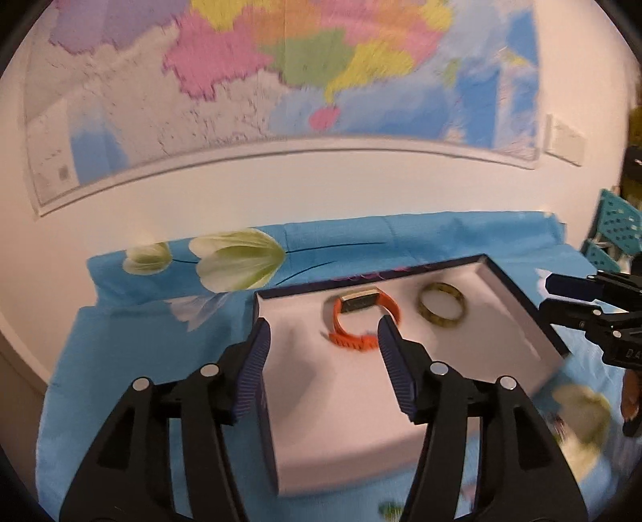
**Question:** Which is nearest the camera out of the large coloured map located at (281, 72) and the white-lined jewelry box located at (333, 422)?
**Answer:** The white-lined jewelry box

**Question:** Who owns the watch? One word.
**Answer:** Unknown

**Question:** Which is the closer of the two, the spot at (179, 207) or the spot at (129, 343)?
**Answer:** The spot at (129, 343)

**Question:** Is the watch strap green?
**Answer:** No, the watch strap is orange.

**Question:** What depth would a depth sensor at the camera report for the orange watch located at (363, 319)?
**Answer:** Roughly 24.0 cm

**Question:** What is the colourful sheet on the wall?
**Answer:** It is a map.

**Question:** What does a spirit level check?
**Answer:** Whether a surface is level

